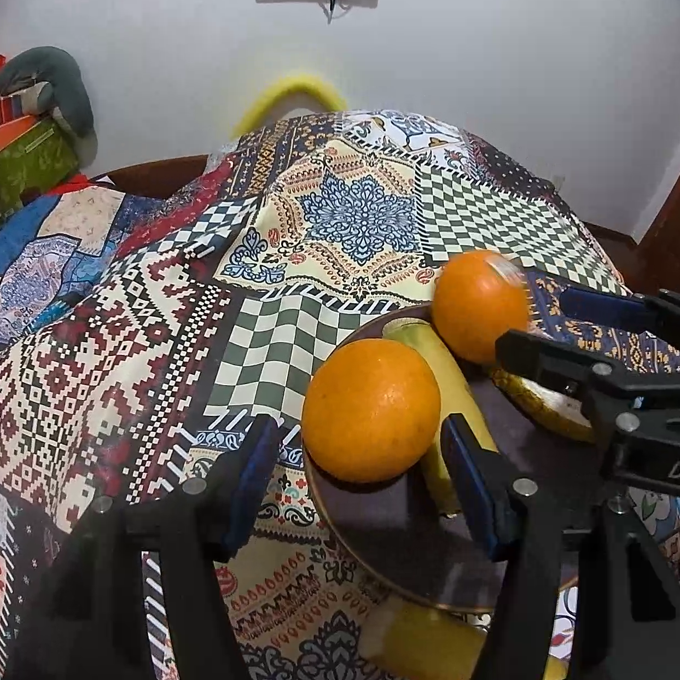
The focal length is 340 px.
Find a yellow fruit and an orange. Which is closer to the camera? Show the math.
Yellow fruit: at (416, 334), depth ≈ 18.8 cm
Orange: at (371, 408), depth ≈ 12.3 cm
Comparison: 12.3 < 18.8
Closer to the camera: orange
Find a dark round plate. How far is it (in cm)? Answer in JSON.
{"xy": [419, 551], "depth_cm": 12.1}
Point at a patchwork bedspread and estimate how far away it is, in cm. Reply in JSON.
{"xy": [331, 220], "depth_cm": 30.6}
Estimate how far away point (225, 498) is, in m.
0.07
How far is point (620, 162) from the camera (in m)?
1.24
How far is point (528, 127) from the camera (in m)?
1.15
